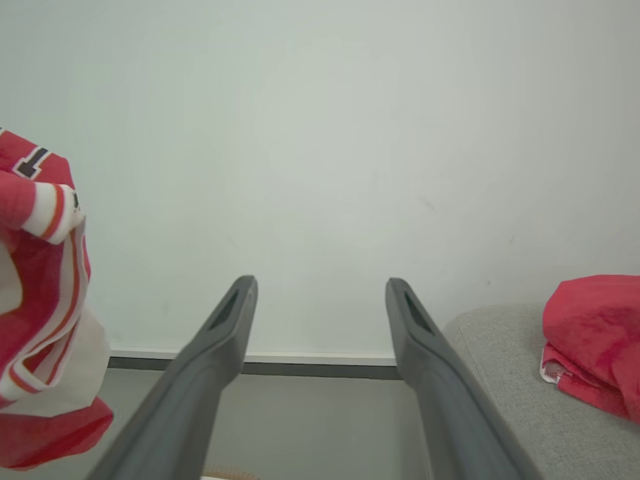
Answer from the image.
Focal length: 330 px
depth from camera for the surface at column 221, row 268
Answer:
The photo places the surface at column 221, row 268 at a depth of 75.8 cm.
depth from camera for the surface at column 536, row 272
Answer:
The photo places the surface at column 536, row 272 at a depth of 65.7 cm.
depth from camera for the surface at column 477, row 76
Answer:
The photo places the surface at column 477, row 76 at a depth of 57.0 cm.
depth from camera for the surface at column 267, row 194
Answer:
The photo places the surface at column 267, row 194 at a depth of 68.9 cm.
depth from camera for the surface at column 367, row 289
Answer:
The photo places the surface at column 367, row 289 at a depth of 72.2 cm.
